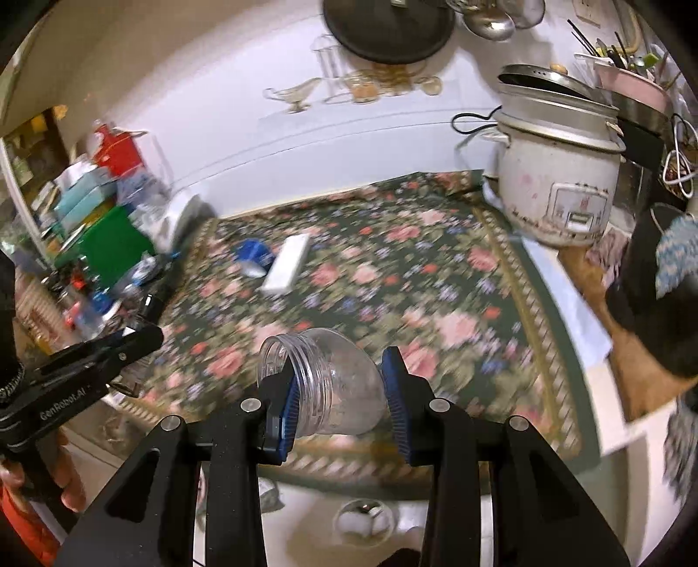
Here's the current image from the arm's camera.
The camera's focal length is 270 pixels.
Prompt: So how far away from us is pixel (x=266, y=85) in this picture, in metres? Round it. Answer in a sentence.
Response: The z-distance from the camera to pixel (x=266, y=85) is 0.44 metres.

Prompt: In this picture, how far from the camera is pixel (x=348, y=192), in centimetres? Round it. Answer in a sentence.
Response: Pixel (x=348, y=192) has a depth from the camera of 59 centimetres.

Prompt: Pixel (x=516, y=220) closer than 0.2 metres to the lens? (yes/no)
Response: No

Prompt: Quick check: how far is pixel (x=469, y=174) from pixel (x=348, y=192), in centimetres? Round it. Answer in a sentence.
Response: The estimated distance from pixel (x=348, y=192) to pixel (x=469, y=174) is 27 centimetres.

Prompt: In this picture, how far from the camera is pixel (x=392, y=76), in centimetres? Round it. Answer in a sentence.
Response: Pixel (x=392, y=76) is at a depth of 40 centimetres.

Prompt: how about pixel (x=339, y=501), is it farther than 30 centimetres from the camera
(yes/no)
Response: No

